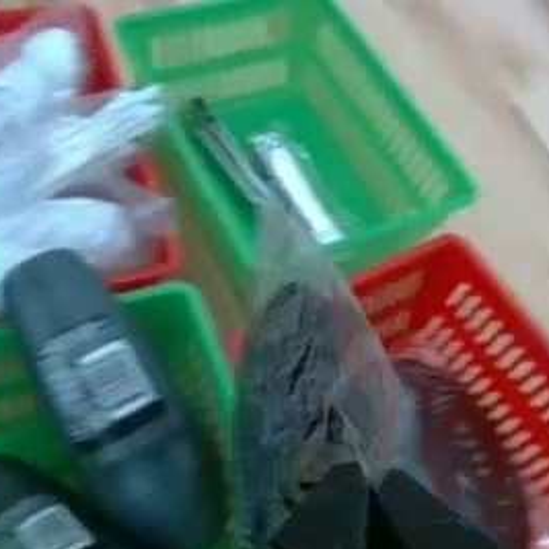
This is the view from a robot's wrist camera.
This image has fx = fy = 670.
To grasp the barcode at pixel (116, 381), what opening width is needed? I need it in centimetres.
1.9 centimetres or so.

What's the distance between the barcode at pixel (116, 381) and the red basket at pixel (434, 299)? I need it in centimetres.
14.8 centimetres or so.

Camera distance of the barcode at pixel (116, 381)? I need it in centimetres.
The depth is 21.4 centimetres.

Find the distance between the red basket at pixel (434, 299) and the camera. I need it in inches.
About 11.6 inches.

